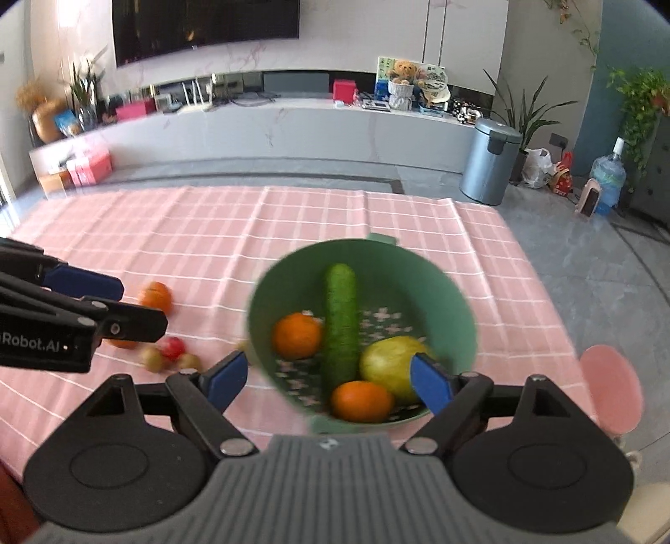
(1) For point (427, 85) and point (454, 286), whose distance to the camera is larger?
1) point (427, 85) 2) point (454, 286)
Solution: 1
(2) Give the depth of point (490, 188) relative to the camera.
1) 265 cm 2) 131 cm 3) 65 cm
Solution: 2
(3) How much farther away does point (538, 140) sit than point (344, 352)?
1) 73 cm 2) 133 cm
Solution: 2
